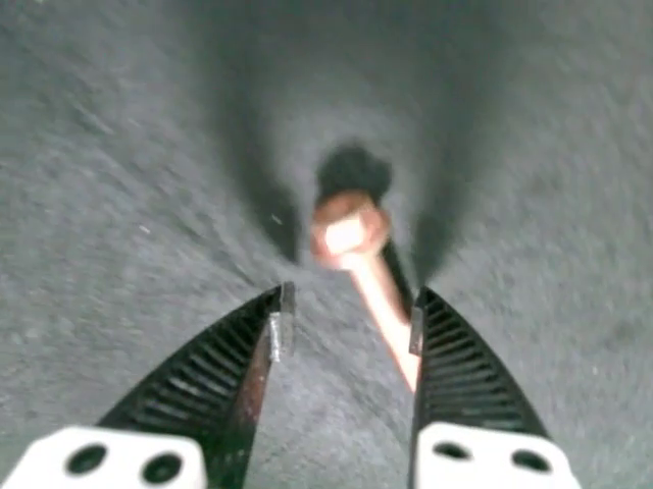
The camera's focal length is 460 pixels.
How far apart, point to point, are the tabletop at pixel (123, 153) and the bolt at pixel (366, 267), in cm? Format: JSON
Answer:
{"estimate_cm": 6.6}
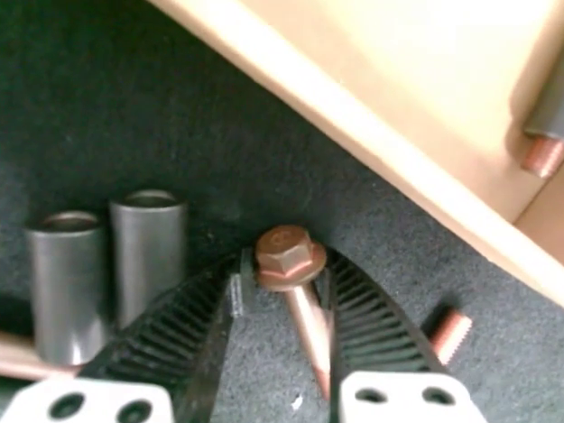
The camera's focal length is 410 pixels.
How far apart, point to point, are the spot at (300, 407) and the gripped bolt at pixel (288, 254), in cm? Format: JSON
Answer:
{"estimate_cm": 6.8}
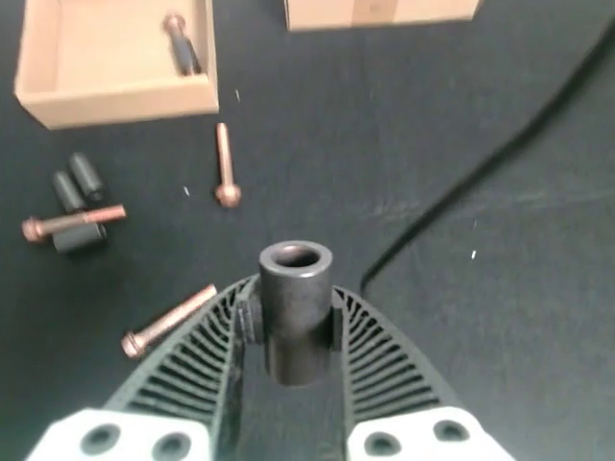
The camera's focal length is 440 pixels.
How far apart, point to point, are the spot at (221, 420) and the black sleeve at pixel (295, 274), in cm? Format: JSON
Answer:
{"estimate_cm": 4.0}
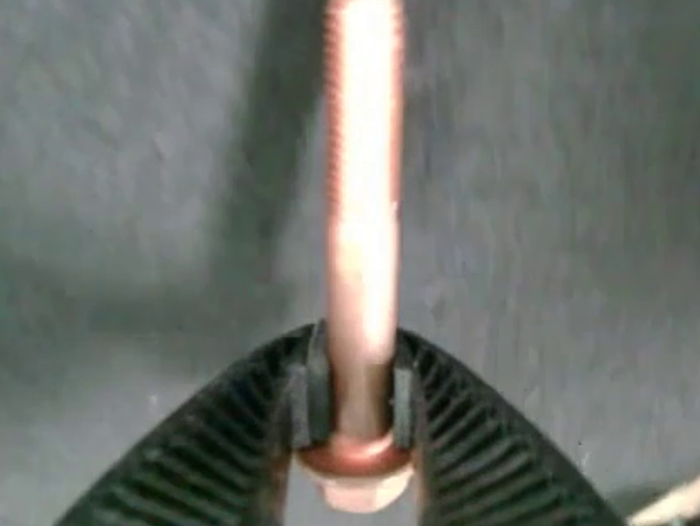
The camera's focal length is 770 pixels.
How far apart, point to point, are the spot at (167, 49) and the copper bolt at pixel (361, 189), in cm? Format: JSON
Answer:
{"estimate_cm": 3.0}
